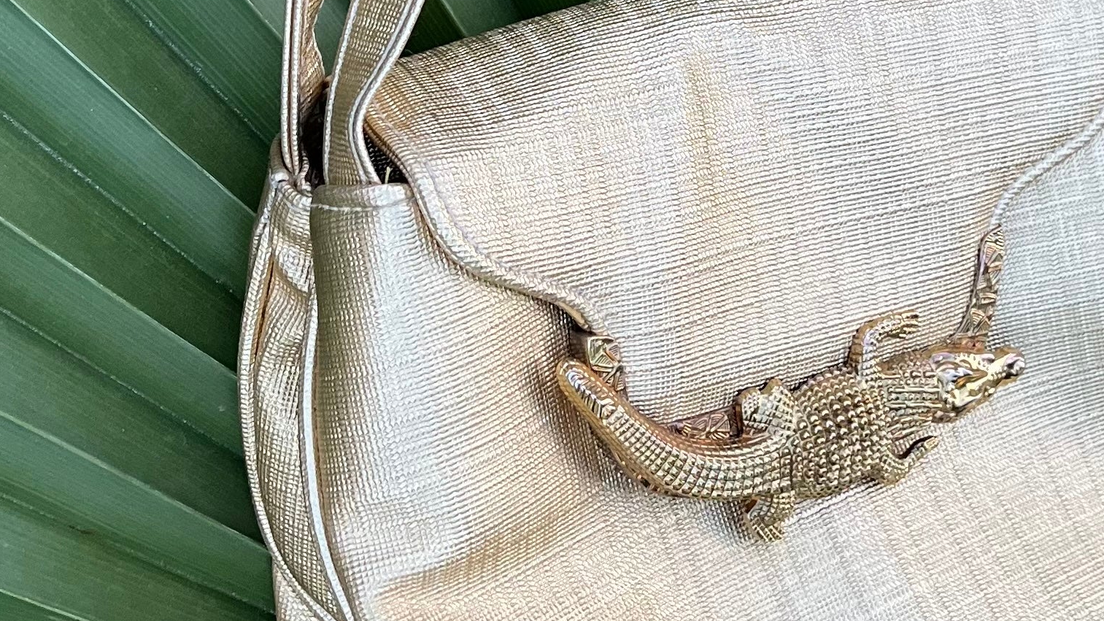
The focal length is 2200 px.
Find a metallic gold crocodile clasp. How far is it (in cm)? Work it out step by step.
Location: (805, 413)
Edges: (615, 459), (1024, 366)
Span in pixels = √((1024 - 615)² + (459 - 366)²) = 419 px
Real span ≈ 8.5 cm
Depth = focal length × real span / span in pixels = 2200 × 8.5 / 419 = 44.6 cm
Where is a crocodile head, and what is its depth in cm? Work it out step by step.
Location: (948, 379)
Edges: (889, 390), (1027, 366)
Span in pixels = √((1027 - 889)² + (390 - 366)²) = 140 px
Real span ≈ 2.9 cm
Depth = focal length × real span / span in pixels = 2200 × 2.9 / 140 = 45.6 cm
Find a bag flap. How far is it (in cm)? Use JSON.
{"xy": [769, 142], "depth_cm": 43.0}
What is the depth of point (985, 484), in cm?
47.9
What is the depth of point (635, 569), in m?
0.444
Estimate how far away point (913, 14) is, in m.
0.439
